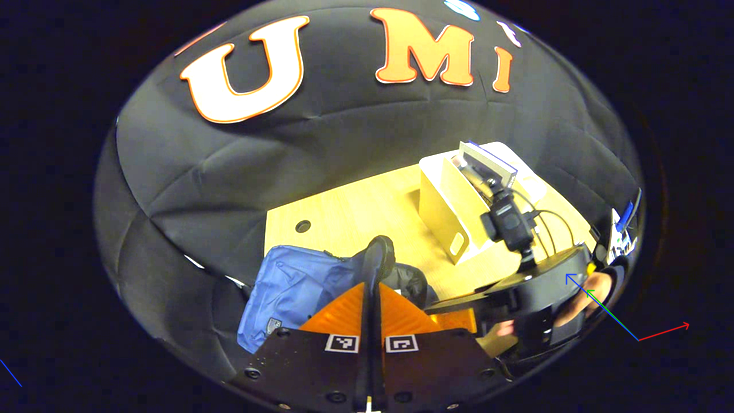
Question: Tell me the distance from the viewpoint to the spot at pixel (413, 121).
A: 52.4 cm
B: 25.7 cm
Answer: A

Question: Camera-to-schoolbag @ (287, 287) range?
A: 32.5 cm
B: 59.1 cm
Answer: A

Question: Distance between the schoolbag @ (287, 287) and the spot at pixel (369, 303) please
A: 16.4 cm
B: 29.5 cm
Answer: B

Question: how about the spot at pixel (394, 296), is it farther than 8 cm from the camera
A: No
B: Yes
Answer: B

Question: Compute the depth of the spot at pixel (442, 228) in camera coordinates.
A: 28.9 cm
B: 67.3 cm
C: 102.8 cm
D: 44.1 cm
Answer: D

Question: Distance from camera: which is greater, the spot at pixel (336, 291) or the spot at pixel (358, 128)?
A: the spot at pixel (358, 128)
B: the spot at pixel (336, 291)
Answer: A

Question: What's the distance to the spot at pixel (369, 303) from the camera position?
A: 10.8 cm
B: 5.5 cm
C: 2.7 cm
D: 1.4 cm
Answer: A

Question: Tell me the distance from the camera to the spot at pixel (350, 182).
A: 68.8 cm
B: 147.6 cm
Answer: A

